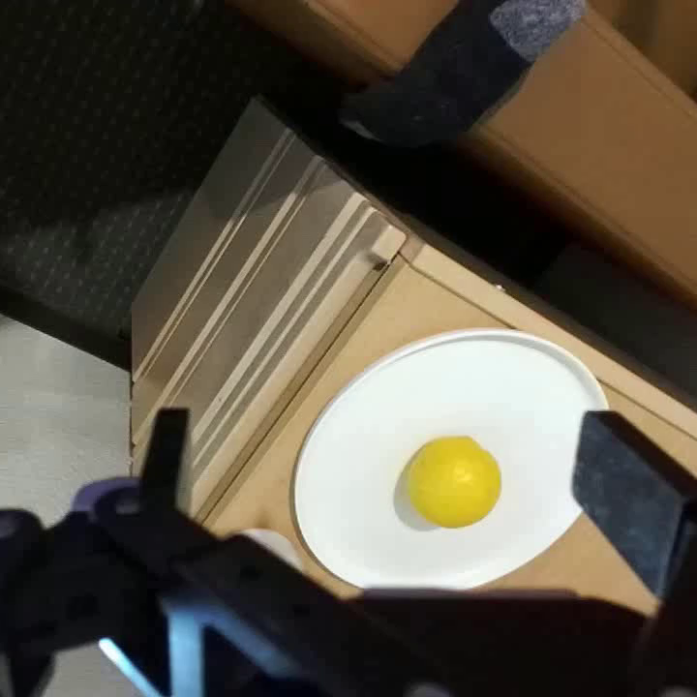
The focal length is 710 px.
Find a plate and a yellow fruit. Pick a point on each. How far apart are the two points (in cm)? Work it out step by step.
Plate: at (458, 387), depth ≈ 55.3 cm
Yellow fruit: at (453, 481), depth ≈ 56.0 cm
Offset in the image plane ≈ 7.5 cm
Depth offset = 56.0 - 55.3 = 0.7 cm
Total distance = √(offset in the image plane² + depth offset²) = √(7.5² + 0.7²) = 7.5 cm
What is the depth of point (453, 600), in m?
0.095
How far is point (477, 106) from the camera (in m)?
0.467
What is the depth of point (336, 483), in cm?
57.6
